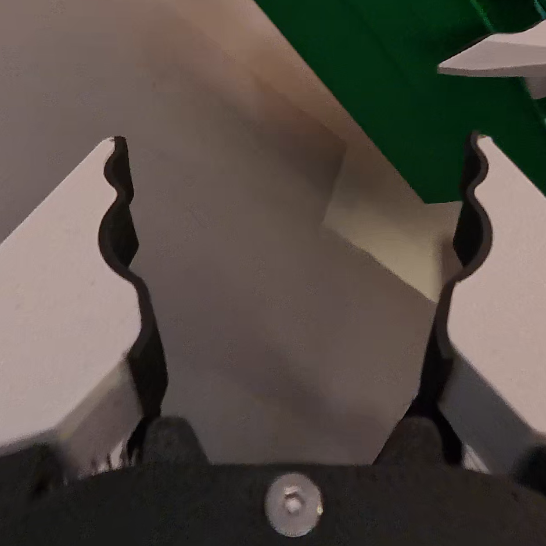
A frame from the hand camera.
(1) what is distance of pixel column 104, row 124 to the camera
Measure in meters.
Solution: 0.252
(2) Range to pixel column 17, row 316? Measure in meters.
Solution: 0.080
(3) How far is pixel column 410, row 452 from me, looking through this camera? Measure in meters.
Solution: 0.061
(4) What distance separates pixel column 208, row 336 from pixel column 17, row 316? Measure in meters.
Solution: 0.192
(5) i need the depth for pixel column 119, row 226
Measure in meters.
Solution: 0.101
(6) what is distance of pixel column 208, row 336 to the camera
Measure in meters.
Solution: 0.271
